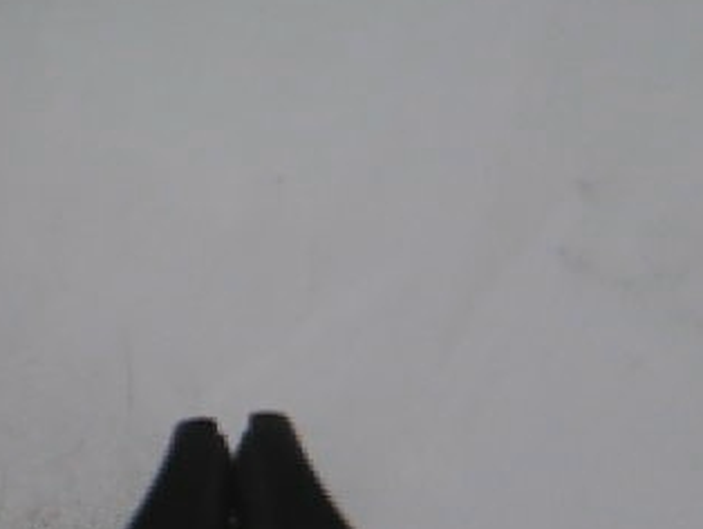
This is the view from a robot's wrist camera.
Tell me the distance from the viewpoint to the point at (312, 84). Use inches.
18.0 inches

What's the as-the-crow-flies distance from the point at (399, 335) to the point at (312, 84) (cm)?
12.9 centimetres

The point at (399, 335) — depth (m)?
0.383 metres

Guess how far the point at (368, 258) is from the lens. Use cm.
40.4 centimetres

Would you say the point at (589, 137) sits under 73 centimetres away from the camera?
yes

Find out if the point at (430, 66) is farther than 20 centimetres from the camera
yes

